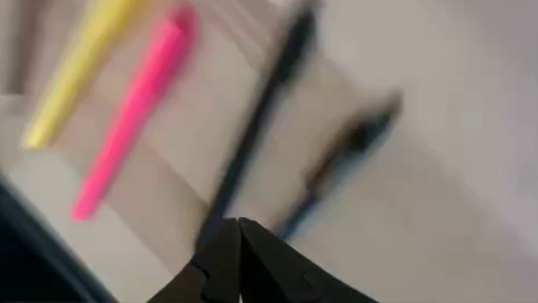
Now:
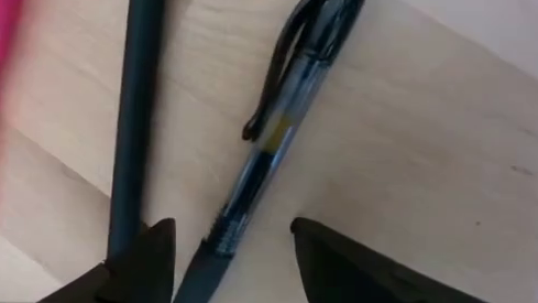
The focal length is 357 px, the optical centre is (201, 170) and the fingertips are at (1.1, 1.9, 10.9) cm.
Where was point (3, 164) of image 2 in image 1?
[128, 164]
